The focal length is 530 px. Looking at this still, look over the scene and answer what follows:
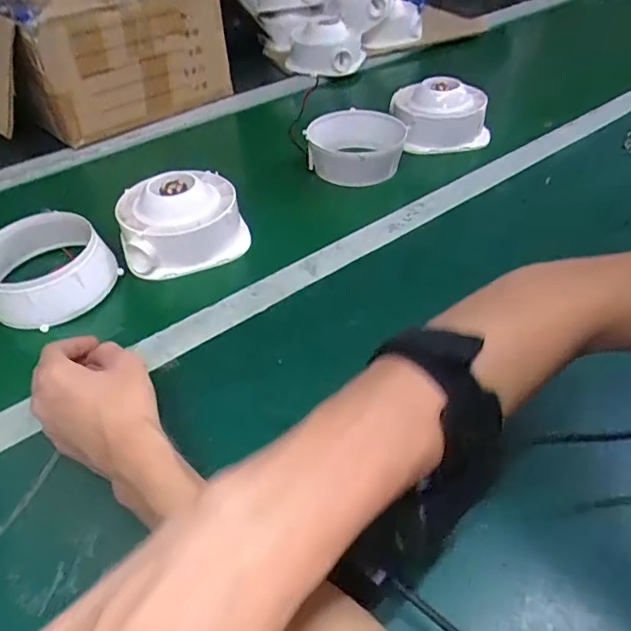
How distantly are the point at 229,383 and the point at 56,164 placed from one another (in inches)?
19.46

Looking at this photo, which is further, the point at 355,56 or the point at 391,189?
the point at 355,56

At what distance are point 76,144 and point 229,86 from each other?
261 millimetres

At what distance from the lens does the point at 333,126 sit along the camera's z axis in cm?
72.5

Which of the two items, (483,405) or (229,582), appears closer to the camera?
(229,582)

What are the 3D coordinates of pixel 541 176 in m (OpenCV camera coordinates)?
(0.281, -0.173, 0.655)

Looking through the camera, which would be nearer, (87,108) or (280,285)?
(280,285)

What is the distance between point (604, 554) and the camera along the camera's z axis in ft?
1.089

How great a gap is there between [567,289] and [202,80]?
2.338 feet

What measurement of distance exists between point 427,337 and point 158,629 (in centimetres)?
16.7

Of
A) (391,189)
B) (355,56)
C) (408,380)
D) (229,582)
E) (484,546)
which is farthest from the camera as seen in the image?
(355,56)

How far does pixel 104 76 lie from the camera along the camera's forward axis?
73.6cm

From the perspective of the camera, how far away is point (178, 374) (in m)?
0.446

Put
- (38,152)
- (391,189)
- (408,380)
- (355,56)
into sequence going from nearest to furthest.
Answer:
(408,380)
(391,189)
(38,152)
(355,56)

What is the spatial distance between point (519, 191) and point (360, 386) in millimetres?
488

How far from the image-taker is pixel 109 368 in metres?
0.375

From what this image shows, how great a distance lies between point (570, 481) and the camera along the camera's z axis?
0.362 m

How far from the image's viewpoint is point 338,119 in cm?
71.8

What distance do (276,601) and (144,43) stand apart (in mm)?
770

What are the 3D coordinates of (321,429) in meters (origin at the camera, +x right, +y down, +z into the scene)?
(0.003, 0.049, 0.224)

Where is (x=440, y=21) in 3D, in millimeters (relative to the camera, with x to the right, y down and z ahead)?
(267, -626, 1124)

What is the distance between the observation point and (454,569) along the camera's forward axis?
0.327 meters

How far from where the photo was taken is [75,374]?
1.194 feet
